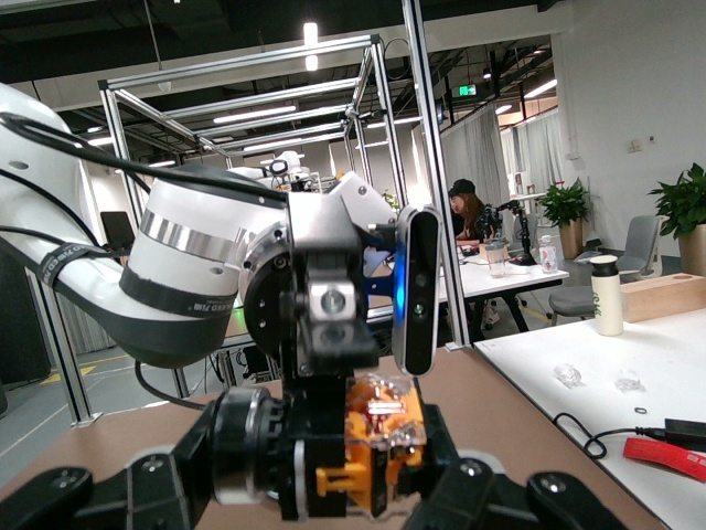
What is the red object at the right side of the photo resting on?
It is resting on the white table.
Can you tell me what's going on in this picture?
A white robot arm with a black gripper is at a brown work surface in a workshop-like office, with metal framing around it and a person in a dark cap sitting at a table in the background.
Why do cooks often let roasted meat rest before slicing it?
Resting helps the meat hold on to its juices when it's cut.
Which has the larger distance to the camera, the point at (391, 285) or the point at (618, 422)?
The point at (618, 422).
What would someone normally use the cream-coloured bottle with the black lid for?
It's normally used for carrying and drinking water or other beverages.
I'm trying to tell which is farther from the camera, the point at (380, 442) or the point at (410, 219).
The point at (410, 219).
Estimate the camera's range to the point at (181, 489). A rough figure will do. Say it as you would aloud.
Eleven centimetres.
